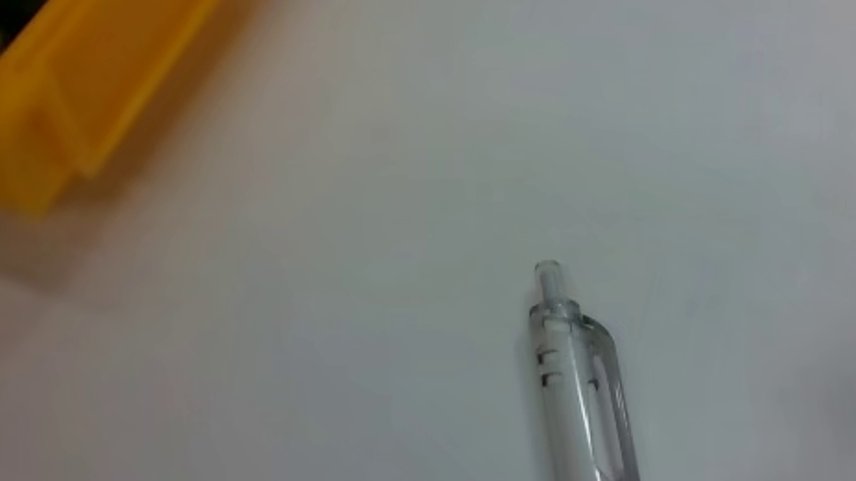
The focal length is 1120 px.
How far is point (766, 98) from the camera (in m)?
0.276
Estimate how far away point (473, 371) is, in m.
0.234
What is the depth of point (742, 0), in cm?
29.6
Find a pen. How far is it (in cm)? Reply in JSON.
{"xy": [589, 434], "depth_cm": 22.5}
